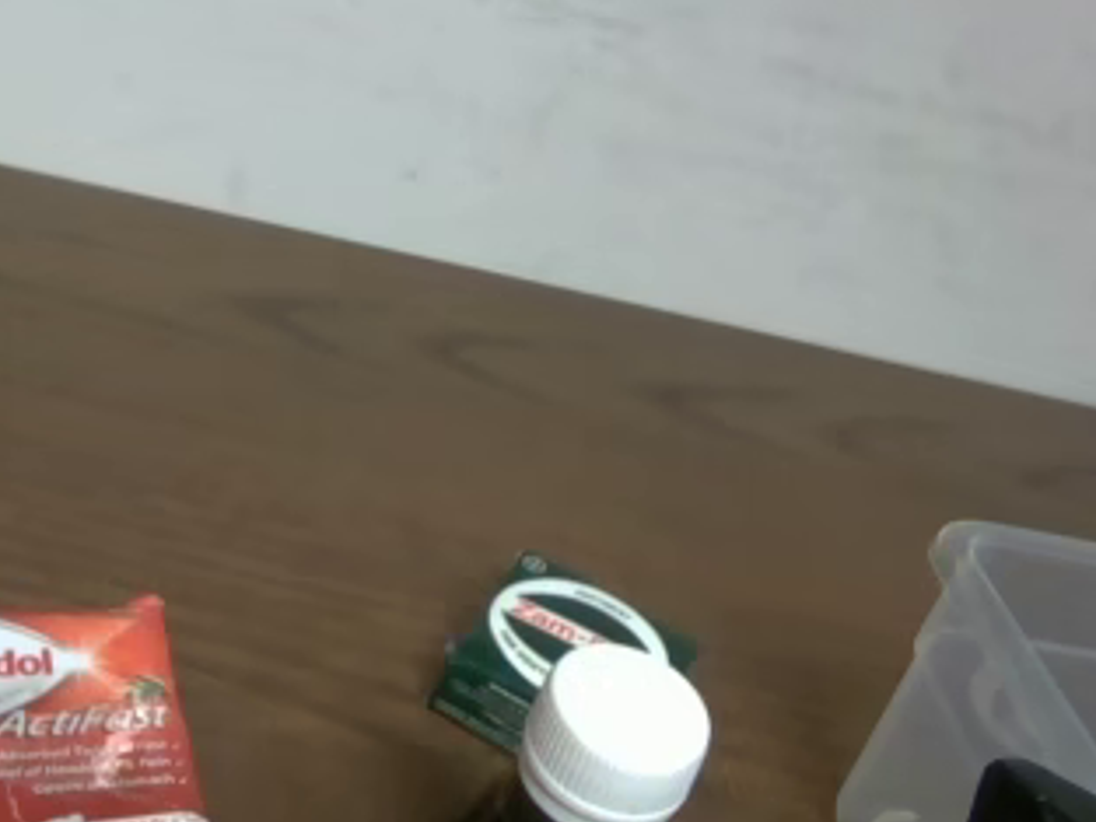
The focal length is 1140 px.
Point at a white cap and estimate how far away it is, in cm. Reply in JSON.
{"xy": [618, 718], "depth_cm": 19.5}
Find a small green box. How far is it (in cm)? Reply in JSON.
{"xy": [555, 613], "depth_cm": 34.9}
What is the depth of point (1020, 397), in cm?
64.8
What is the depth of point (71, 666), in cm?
27.5
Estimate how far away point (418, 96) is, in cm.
57.1
